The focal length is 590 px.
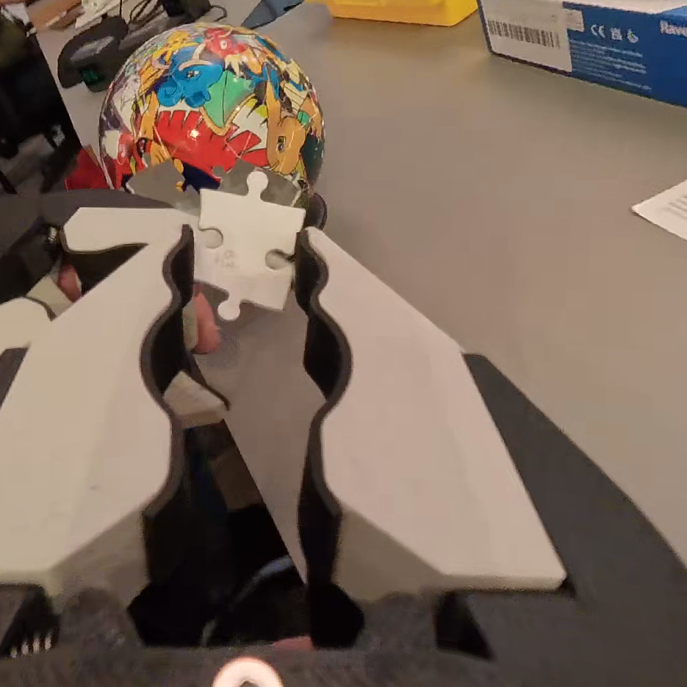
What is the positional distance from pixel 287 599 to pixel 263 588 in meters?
0.011

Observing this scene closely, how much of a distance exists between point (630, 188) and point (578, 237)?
0.038 m

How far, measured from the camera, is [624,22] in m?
0.312

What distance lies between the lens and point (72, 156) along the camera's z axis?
2560mm

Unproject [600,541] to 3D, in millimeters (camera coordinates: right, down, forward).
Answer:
(27, 21, 75)

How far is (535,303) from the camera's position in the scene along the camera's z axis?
0.267 metres

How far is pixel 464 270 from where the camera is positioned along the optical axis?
0.294 m

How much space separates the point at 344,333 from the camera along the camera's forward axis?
0.100m

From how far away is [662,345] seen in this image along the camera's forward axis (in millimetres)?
236

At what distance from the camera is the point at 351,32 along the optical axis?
0.557 m

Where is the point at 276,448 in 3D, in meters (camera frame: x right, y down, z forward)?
(-0.032, 0.044, 0.260)

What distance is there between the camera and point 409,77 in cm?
44.9

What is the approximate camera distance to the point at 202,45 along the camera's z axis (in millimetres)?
271

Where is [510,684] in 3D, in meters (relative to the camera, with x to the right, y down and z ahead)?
(0.013, 0.029, 0.057)
